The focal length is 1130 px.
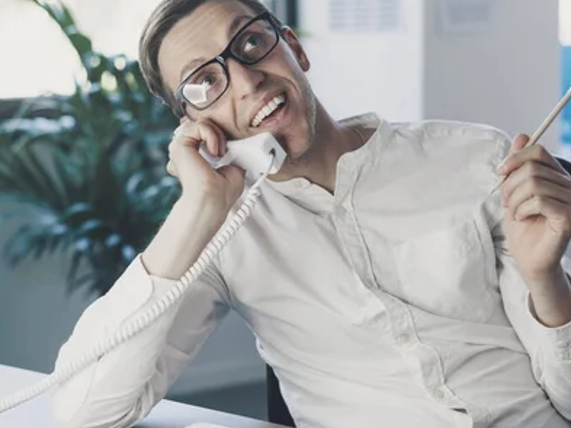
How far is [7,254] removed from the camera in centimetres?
331

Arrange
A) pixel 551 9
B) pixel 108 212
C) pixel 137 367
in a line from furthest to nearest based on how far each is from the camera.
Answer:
pixel 551 9, pixel 108 212, pixel 137 367

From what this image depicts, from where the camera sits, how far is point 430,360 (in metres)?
1.50

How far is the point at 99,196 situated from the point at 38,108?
1.85 ft

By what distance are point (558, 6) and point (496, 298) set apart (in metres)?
2.17

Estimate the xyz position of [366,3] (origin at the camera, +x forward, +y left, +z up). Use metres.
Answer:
(3.47, -0.25, 0.64)

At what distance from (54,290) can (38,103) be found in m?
0.60

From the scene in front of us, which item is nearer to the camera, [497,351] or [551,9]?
[497,351]

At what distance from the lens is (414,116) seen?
10.9 ft

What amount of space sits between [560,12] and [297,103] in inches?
87.2

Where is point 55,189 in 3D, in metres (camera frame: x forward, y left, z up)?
(2.99, 0.61, 0.07)

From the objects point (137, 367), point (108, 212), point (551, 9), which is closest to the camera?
point (137, 367)

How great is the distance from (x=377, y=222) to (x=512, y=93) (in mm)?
2005

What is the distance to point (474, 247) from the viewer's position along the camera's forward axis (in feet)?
5.15

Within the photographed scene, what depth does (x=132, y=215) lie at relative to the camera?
297 cm

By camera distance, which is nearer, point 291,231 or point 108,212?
point 291,231

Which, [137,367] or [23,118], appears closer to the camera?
[137,367]

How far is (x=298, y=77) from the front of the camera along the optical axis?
160 cm

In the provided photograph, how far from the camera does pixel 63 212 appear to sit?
9.83 ft

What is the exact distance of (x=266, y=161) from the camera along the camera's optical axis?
1.47 m

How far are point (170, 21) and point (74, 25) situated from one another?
52.7 inches

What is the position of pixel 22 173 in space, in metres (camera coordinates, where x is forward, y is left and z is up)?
(2.99, 0.70, 0.11)

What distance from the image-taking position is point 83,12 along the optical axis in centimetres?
354
